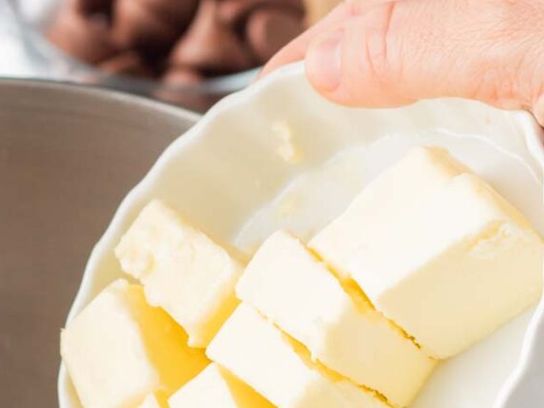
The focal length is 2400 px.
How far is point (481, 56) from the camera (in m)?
0.51
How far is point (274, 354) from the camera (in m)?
0.52
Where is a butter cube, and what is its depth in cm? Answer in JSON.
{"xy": [435, 252], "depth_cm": 49.7}
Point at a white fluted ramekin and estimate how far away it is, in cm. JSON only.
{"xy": [462, 399], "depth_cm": 51.1}
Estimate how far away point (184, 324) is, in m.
0.54
